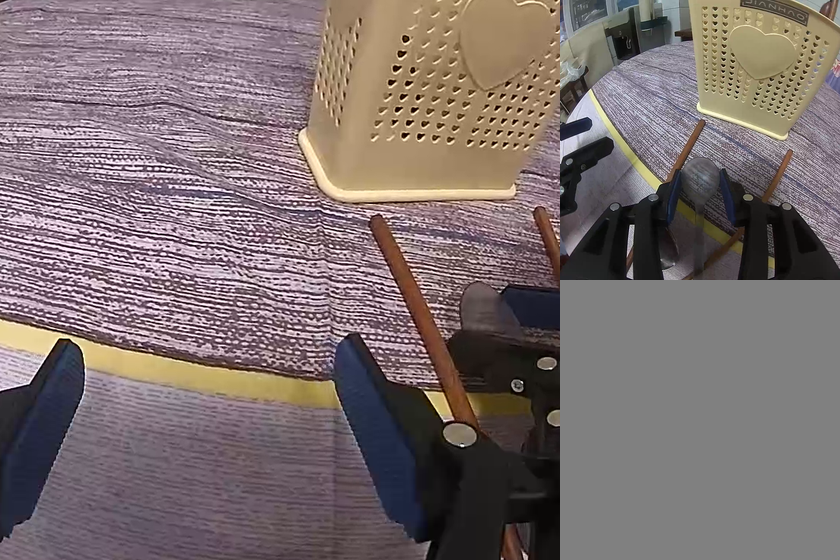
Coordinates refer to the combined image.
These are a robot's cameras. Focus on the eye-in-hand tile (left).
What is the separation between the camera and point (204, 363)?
0.16 meters

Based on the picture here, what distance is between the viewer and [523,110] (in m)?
0.21

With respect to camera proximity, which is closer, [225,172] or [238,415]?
[238,415]

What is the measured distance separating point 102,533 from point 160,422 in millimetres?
42

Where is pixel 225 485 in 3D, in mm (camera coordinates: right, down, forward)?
(-15, 63, 133)

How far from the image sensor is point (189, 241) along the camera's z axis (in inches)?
7.62

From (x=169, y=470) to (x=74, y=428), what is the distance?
0.03 m

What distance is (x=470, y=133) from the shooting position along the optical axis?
0.699 feet

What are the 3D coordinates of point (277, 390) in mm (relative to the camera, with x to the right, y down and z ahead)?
(0, 38, 157)

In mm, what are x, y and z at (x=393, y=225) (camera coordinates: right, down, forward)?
(55, -25, 222)

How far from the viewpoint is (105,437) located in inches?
5.27

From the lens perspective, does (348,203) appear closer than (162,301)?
No

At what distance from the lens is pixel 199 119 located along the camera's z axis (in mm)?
249

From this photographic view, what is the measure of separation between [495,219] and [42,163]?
0.805 ft

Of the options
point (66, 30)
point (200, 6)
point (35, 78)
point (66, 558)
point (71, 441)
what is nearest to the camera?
point (66, 558)

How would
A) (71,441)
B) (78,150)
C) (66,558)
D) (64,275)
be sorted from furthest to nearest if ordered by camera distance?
(78,150) > (64,275) > (71,441) > (66,558)

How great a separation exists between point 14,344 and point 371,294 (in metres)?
0.14

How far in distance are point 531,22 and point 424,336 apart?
0.14m

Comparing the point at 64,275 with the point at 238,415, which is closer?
the point at 238,415

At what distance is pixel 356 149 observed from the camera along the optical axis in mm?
207

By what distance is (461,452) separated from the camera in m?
0.08

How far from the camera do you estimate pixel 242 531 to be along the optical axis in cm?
12.5

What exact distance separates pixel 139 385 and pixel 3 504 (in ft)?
0.29
